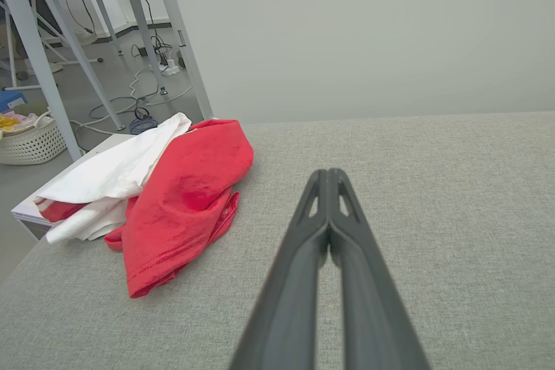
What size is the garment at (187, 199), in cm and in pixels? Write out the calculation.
True size ~ 18.6 cm
Opposite edges: (127, 284), (240, 128)
Apparent size = sqrt((240 - 127)**2 + (284 - 128)**2) = 193 px
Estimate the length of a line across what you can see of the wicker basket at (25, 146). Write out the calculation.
True size ~ 12.8 cm
Opposite edges: (18, 131), (34, 163)
Apparent size = sqrt((34 - 18)**2 + (163 - 131)**2) = 36 px
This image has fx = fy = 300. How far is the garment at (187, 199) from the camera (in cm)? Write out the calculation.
Depth = focal length * true size / apparent size = 300 * 18.6 / 193 = 28.9 cm
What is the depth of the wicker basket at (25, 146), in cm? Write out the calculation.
Depth = focal length * true size / apparent size = 300 * 12.8 / 36 = 106.7 cm
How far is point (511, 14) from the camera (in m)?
0.55
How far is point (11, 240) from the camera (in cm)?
81.2
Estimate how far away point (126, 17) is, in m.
2.82
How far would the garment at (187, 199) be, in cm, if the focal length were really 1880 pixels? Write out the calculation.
Depth = focal length * true size / apparent size = 1880 * 18.6 / 193 = 181.2 cm
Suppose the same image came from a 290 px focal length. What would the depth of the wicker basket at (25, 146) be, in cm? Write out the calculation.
Depth = focal length * true size / apparent size = 290 * 12.8 / 36 = 103.1 cm
